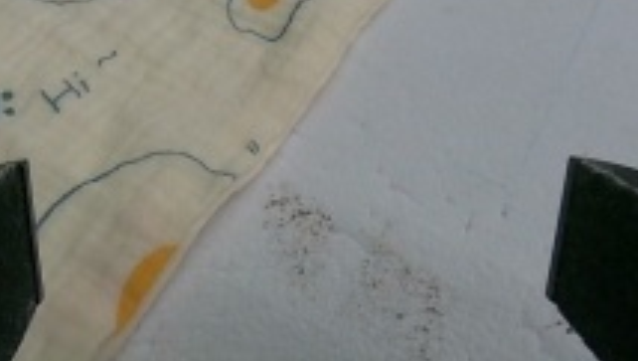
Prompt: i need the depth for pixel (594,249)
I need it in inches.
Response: 4 inches

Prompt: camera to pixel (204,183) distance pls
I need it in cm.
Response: 16 centimetres

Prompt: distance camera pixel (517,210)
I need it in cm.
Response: 17 centimetres

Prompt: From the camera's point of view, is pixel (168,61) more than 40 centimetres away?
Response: no

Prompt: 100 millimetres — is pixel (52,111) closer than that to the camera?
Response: no

